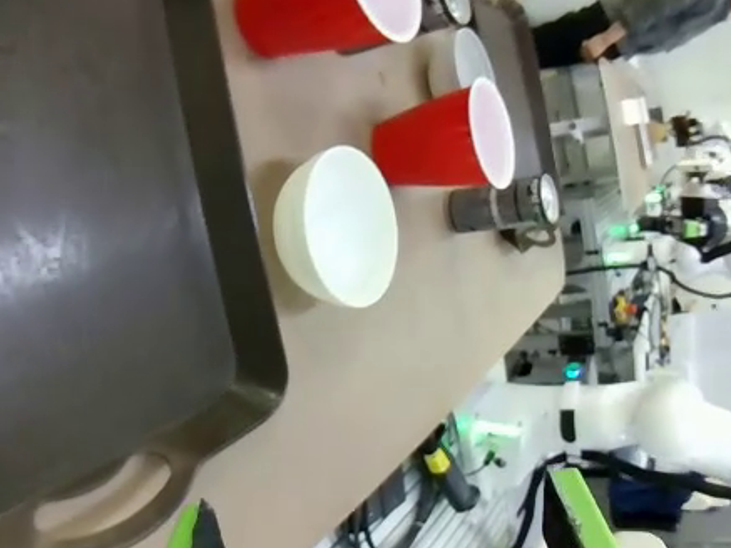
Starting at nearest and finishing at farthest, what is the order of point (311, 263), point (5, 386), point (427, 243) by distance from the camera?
point (5, 386)
point (311, 263)
point (427, 243)

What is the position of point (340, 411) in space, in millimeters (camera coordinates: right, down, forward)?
(-19, 108, 466)

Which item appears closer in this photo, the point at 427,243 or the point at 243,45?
the point at 243,45

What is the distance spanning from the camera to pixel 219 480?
360 mm

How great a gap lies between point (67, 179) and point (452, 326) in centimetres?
44.7

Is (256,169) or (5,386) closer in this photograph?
(5,386)

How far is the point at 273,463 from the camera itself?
40.1cm

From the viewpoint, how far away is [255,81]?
1.326 ft

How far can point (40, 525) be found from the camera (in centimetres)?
24.4

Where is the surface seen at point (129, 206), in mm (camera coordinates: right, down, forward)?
(-129, -37, 315)

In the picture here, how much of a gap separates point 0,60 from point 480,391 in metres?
0.91

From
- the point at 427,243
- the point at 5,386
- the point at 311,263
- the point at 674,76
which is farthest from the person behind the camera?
the point at 674,76

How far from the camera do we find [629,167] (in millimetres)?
2062

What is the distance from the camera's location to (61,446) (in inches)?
10.61

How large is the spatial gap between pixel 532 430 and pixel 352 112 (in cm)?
67.3

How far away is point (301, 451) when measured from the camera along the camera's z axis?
0.43 metres

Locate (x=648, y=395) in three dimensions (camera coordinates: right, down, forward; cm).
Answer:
(43.9, 18.7, 86.1)

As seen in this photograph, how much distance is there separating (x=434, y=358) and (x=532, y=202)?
182 millimetres

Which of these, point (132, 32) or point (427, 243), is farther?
point (427, 243)

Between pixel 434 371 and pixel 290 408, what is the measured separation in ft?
0.72

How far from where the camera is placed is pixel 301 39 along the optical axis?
374 millimetres

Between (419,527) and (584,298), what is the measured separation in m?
2.08

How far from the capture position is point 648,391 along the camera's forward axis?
34.14 inches
